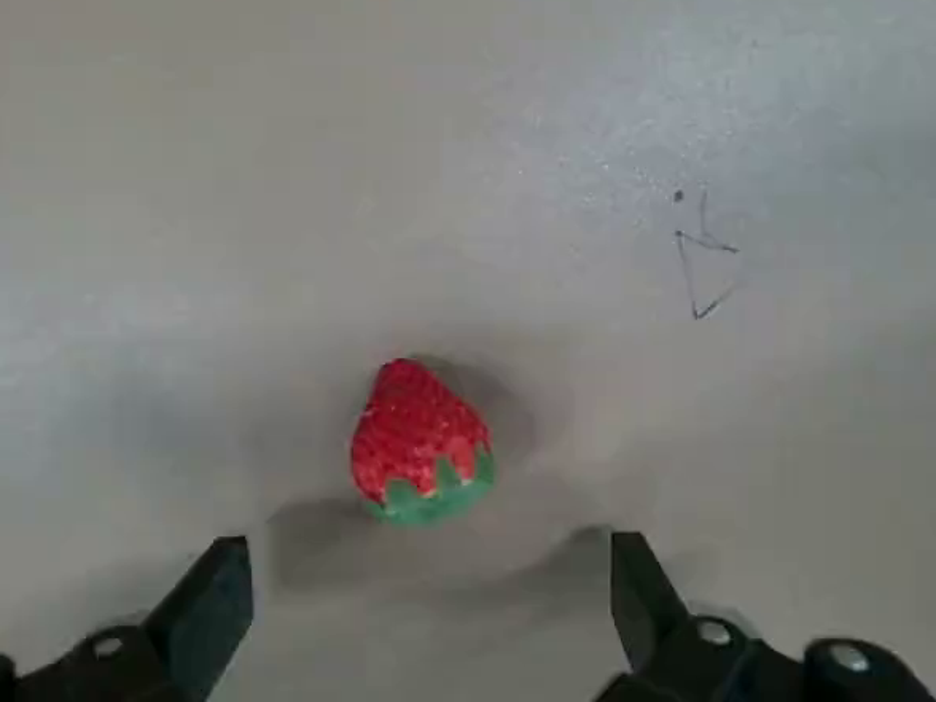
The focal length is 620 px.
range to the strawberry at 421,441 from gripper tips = 1.5 inches.
